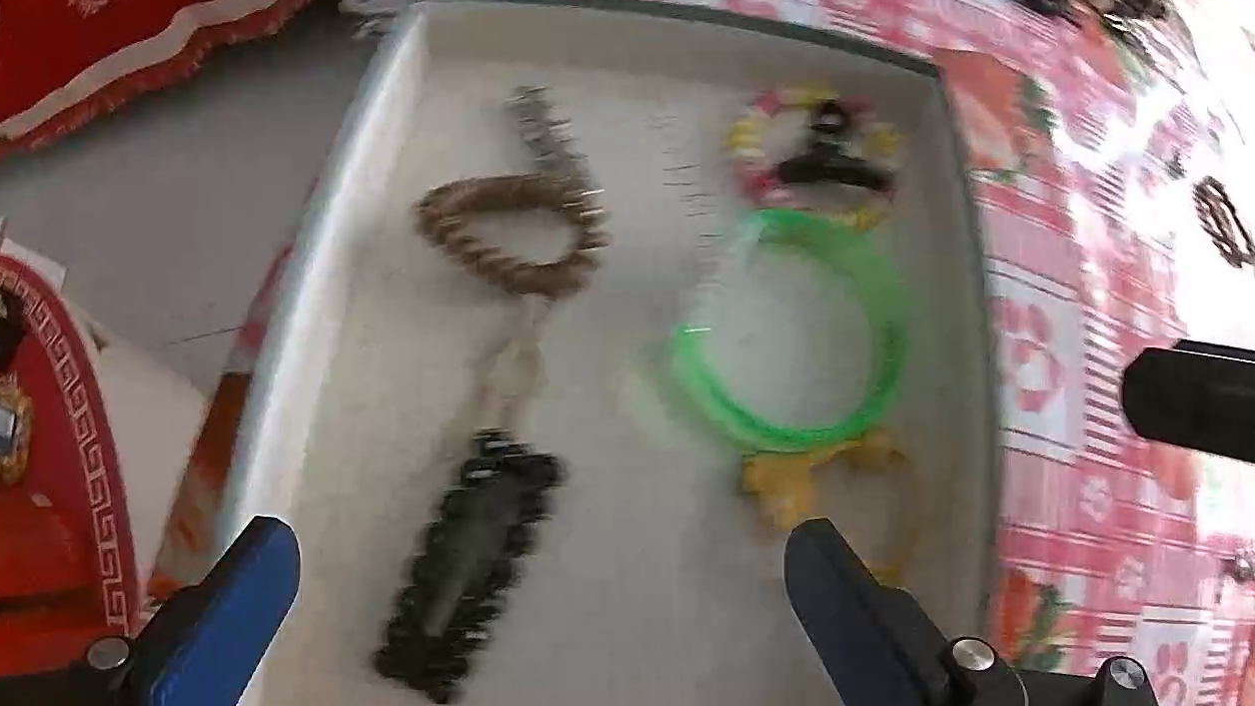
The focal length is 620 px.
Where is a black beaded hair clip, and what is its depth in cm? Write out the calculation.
Position in the image: (464, 566)
Edges: (421, 543), (509, 586)
Apparent size = √((509 - 421)² + (586 - 543)²) = 98 px
Physical size ≈ 2.7 cm
Depth = focal length · physical size / apparent size = 620 · 2.7 / 98 = 17.1 cm
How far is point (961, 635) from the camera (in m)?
0.133
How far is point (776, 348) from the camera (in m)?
0.184
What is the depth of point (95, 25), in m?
0.732
